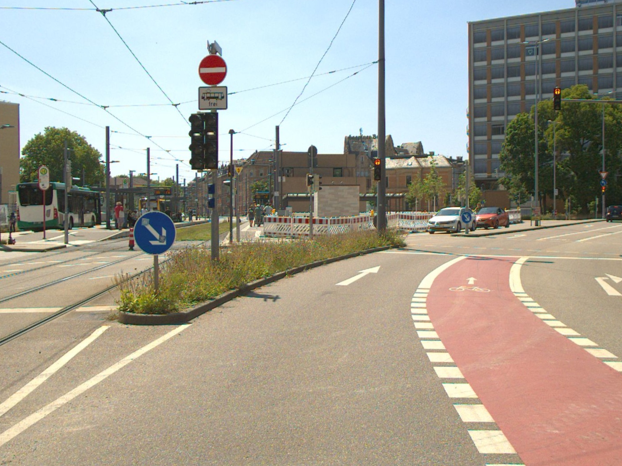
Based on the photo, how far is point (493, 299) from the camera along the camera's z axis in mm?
12651

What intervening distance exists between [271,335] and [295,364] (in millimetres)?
1762

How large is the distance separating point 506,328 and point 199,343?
161 inches

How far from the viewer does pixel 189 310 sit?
10.1 meters

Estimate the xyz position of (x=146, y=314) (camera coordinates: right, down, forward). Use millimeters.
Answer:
(-2210, 1045, 9742)

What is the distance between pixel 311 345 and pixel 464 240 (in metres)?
25.6

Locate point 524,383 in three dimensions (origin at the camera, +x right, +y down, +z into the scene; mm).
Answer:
(1941, 1300, 6494)

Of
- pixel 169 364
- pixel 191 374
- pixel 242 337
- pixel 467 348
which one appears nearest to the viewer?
pixel 191 374

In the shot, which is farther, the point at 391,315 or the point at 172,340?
the point at 391,315

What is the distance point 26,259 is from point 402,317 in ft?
57.2

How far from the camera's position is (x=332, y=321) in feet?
32.7

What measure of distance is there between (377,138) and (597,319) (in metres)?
17.9

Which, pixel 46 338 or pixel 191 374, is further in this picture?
pixel 46 338

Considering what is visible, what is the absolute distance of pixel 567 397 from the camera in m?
5.96

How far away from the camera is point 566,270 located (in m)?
18.8

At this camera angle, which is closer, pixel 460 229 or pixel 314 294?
pixel 314 294

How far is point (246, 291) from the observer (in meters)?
12.9

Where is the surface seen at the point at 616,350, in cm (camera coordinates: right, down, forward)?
(349, 127, 811)

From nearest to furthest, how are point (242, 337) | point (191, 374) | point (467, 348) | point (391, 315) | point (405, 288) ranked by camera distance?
point (191, 374) < point (467, 348) < point (242, 337) < point (391, 315) < point (405, 288)

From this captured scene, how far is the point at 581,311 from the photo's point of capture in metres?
11.2

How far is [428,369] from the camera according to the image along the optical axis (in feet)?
23.0

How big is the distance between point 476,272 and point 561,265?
3.99 m

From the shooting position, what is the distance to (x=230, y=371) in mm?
6913
